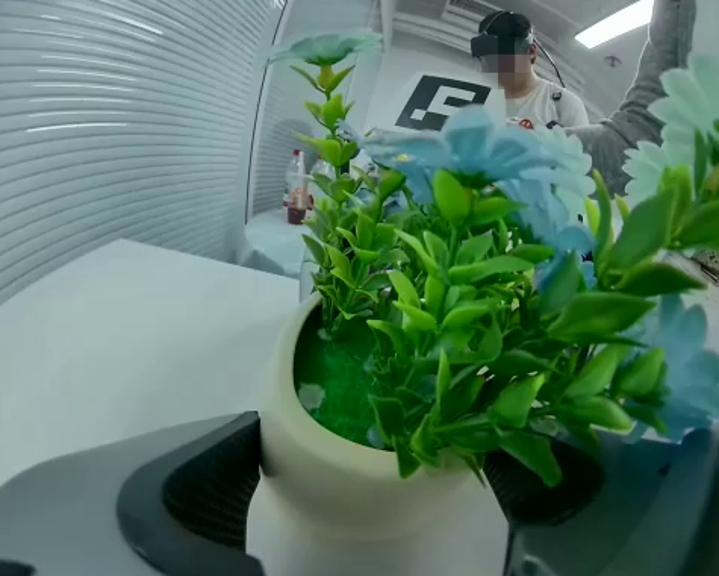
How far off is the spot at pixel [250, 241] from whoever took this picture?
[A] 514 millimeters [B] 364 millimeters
[A]
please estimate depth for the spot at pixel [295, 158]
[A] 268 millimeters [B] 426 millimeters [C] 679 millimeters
[C]
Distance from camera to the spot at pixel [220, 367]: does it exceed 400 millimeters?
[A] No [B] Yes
[A]
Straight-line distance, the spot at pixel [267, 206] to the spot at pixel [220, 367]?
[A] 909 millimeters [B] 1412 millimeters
[A]
